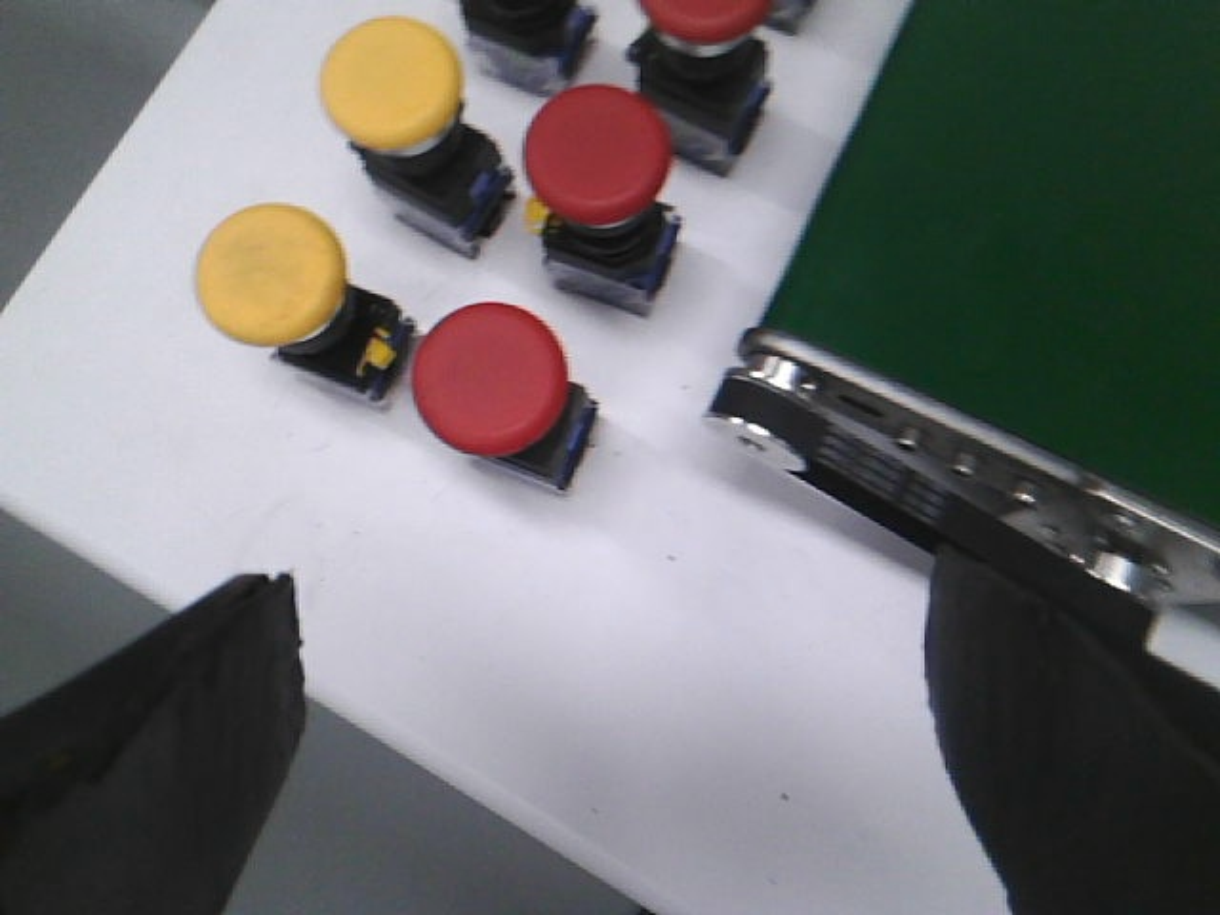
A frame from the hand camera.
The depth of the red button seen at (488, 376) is twenty-two centimetres.
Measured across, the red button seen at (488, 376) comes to four centimetres.
